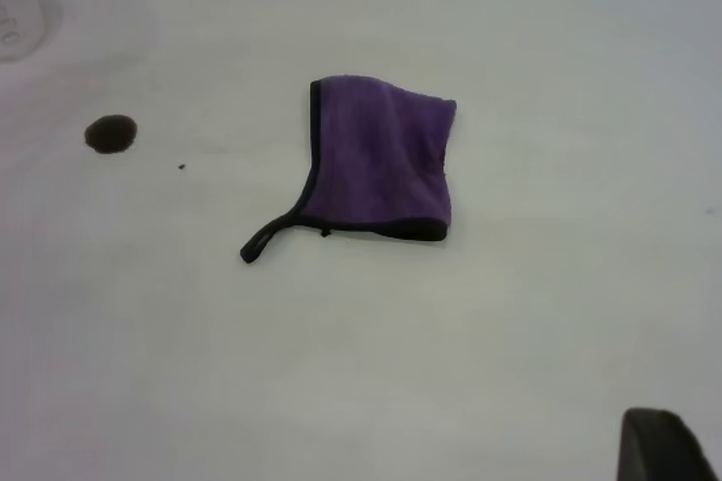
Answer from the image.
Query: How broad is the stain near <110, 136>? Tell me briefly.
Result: It measures about 0.04 m.
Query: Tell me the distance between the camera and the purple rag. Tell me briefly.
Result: It's roughly 0.56 m from the lens.
